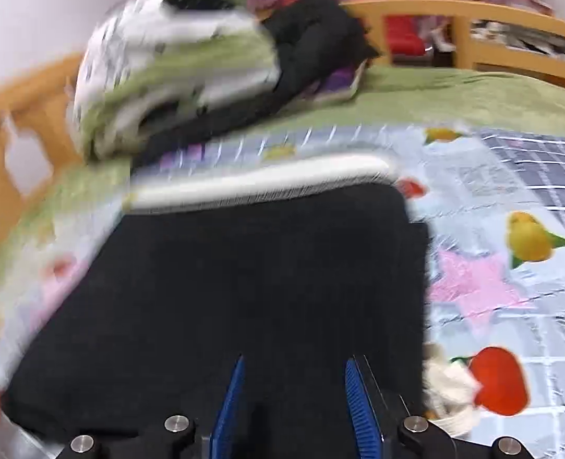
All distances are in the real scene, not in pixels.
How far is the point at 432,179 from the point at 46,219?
79.6 centimetres

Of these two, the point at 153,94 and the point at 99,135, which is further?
the point at 99,135

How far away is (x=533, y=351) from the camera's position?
16.2cm

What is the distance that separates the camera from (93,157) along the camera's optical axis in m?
0.846

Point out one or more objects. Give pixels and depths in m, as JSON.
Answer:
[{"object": "pants", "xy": [247, 291], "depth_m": 0.180}, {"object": "white drawstring", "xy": [448, 390], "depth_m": 0.149}]

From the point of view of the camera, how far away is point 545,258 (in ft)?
0.721

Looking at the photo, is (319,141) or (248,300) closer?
(248,300)

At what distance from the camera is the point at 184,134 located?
64.1cm

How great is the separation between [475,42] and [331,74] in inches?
21.39

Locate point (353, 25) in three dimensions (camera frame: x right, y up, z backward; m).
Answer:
(0.157, 0.488, -0.633)

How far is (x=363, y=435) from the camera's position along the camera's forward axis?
0.071m

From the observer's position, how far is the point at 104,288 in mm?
222

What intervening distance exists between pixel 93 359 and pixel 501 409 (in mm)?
261

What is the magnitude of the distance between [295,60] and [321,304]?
62.3cm

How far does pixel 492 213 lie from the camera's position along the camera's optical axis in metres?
0.283

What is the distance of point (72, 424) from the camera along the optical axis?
5.26 inches

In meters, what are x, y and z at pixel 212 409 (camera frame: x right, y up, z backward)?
(-0.020, -0.048, -0.075)

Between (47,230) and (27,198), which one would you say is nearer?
(47,230)
